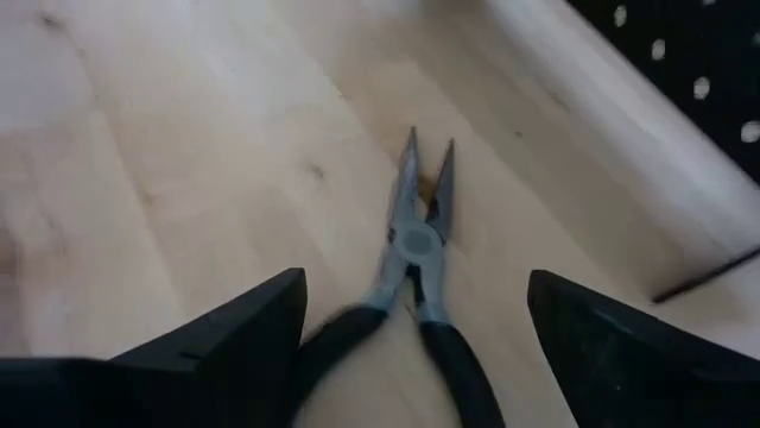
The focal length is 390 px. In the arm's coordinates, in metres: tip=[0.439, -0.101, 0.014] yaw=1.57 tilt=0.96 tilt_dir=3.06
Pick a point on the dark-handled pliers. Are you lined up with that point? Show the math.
Dark-handled pliers: pixel (412, 259)
Spot straight below the gripper: (412, 294)
Offset right in the picture ≈ 0.000 m
Offset up in the picture ≈ 0.010 m
Picture right, in the arm's axes = (cos(yaw), sin(yaw)) = (cos(1.57), sin(1.57)) = (0.001, 1.000)
Picture up, in the arm's axes = (-sin(yaw), cos(yaw)) = (-1.000, 0.001)
Move = offset right × picture right + offset up × picture up = 0.000 × (0.001, 1.000) + 0.010 × (-1.000, 0.001) = (-0.010, 0.000) m
New position = tip + move = (0.439, -0.101) + (-0.010, 0.000) = (0.429, -0.101) m
Length of the move = √((-0.010)² + 0.000²) = 0.010 m
Lined up (within 0.02 m)? 0.010 < 0.02, so yes
